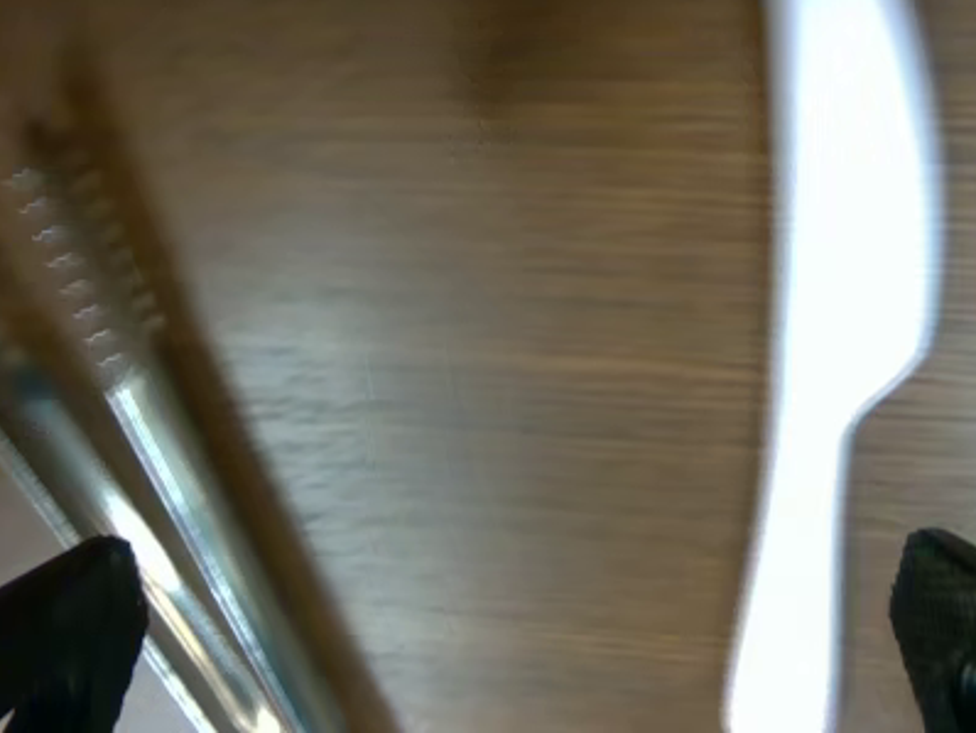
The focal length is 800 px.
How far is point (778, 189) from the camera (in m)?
0.123
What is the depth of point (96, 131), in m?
0.135
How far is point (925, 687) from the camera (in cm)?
8.9
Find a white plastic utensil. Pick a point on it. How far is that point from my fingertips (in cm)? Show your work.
Where the fingertips would meet: at (517, 575), depth: about 9.5 cm
White plastic utensil: at (857, 177), depth: about 11.9 cm
Forward = object depth - fingertip depth = 11.9 - 9.5 = 2.4 cm
Right of the fingertips: about 5.1 cm
Down from the fingertips: about -5.1 cm
Straight-line distance = sqrt(forward^2 + right^2 + down^2) = sqrt(2.4^2 + 5.1^2 + (-5.1)^2) = 7.6 cm
